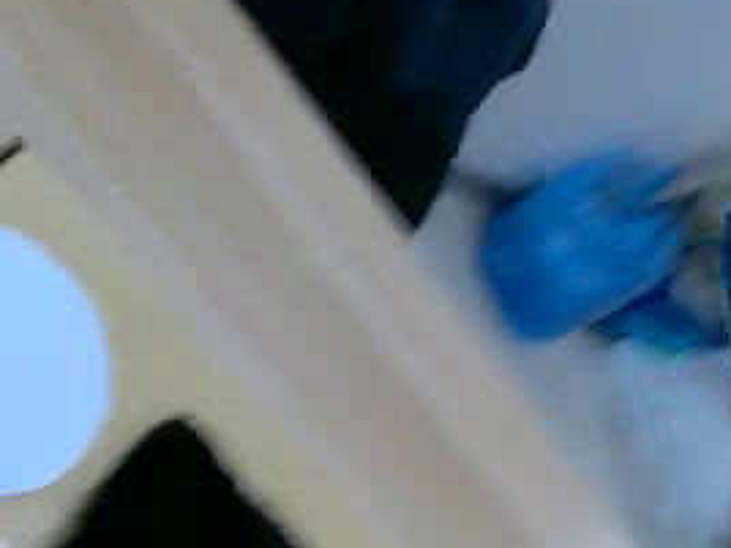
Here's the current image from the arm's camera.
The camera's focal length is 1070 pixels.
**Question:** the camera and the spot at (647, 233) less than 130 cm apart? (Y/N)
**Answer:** N

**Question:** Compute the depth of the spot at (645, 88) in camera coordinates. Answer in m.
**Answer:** approximately 1.826 m

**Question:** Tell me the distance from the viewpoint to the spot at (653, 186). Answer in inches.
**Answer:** approximately 82.6 in

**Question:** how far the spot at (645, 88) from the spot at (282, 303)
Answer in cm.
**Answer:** approximately 145.5 cm

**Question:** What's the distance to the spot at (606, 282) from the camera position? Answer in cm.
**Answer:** approximately 198.2 cm

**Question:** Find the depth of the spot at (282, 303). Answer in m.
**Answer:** approximately 0.511 m

